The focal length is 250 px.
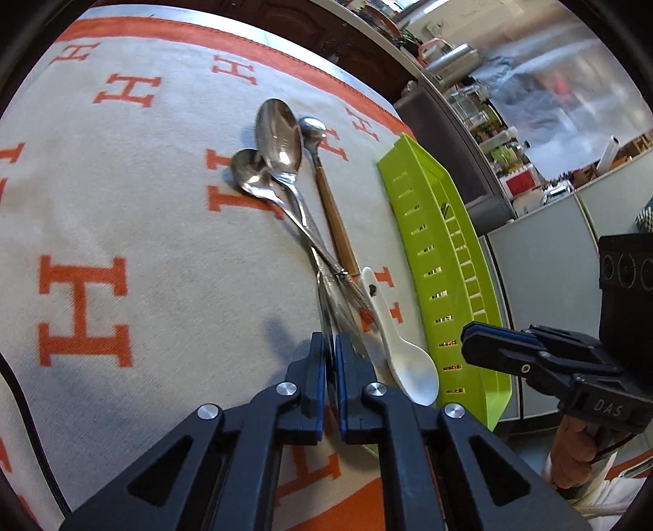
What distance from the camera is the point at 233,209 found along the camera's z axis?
0.124 m

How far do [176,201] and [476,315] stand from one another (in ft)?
0.997

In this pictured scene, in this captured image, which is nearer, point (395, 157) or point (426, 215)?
point (426, 215)

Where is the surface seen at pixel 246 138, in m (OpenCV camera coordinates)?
(-0.053, -0.094, 0.146)

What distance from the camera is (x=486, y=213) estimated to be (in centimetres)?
61.5

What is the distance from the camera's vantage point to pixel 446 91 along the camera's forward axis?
2.695ft

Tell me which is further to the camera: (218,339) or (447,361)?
(447,361)

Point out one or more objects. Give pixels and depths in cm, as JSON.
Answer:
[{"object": "ceramic spoon", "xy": [396, 339], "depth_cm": 15.0}]

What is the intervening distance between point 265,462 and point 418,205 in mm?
221

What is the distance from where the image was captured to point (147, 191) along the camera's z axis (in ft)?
0.310

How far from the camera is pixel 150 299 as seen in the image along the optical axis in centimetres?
8.5

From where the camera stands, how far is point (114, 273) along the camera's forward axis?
76 mm

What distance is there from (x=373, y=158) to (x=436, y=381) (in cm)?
23.2

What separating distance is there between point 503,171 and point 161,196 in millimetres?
996

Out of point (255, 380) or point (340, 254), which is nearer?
point (255, 380)

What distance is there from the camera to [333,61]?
648mm

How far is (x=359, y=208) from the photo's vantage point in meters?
0.199

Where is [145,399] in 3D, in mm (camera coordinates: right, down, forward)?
(-69, 47, 70)
